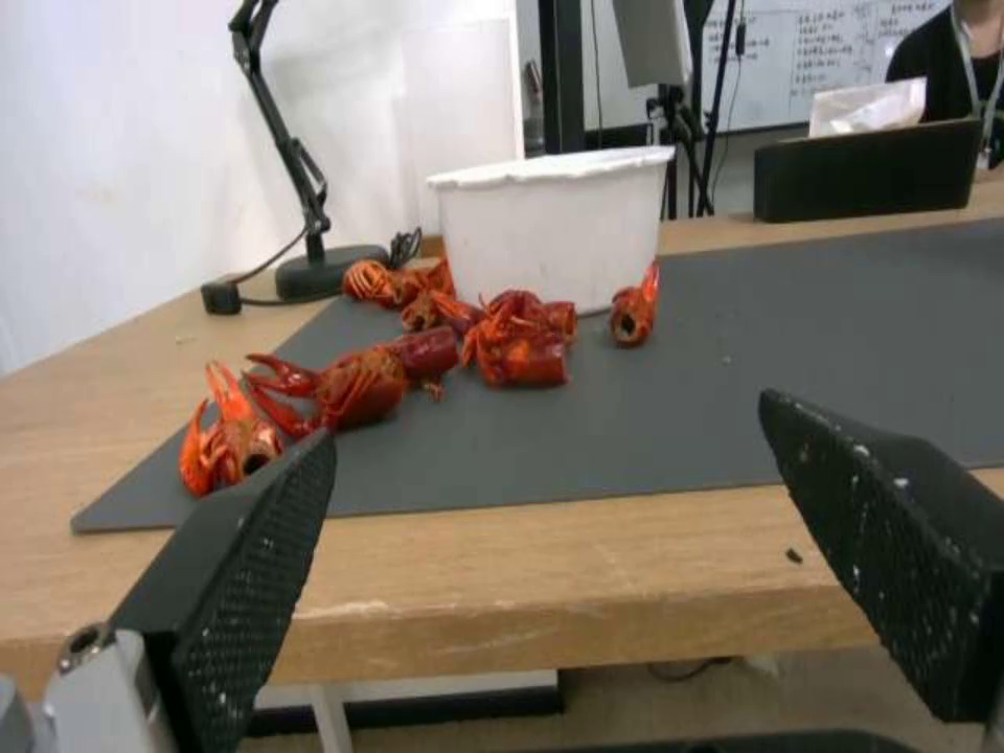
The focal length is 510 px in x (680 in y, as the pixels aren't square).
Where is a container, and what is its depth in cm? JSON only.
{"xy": [563, 228], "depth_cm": 38.5}
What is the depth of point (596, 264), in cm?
40.0
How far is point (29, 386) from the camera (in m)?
0.45
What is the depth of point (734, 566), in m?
0.17
